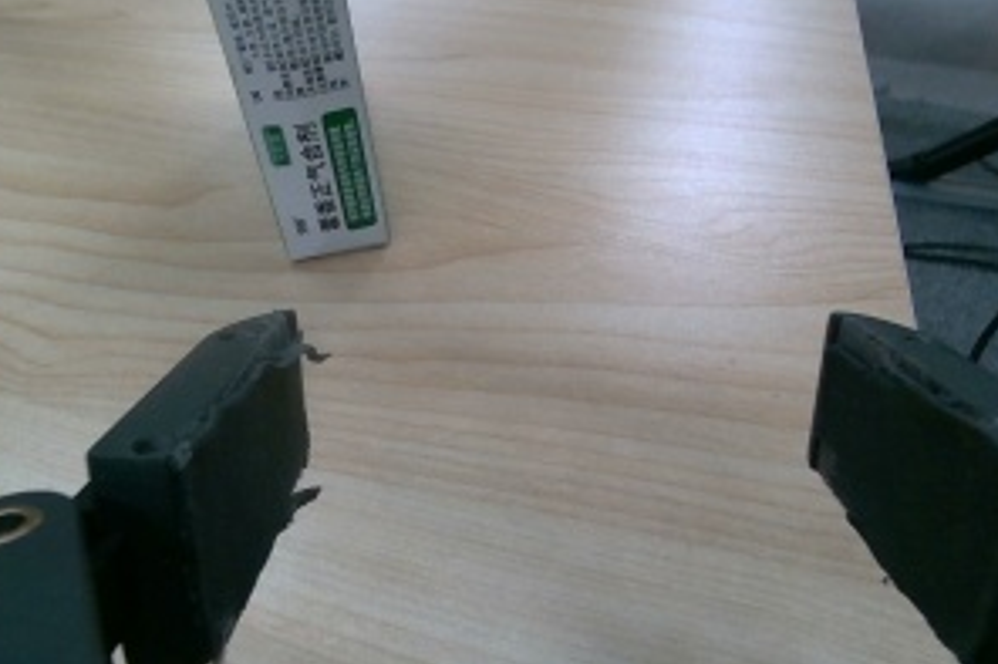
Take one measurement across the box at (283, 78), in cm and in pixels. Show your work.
Actual size ~ 2.7 cm
Opposite edges: (238, 87), (360, 64)
Size in pixels = sqrt((360 - 238)**2 + (87 - 64)**2) = 124 px
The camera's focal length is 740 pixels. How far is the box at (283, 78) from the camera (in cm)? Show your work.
Distance = focal length * actual size / size in pixels = 740 * 2.7 / 124 = 16.1 cm
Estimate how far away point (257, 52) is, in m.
0.155
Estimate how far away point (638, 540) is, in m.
0.145
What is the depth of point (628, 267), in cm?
19.8
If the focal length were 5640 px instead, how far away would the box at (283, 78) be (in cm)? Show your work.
Distance = focal length * actual size / size in pixels = 5640 * 2.7 / 124 = 122.8 cm
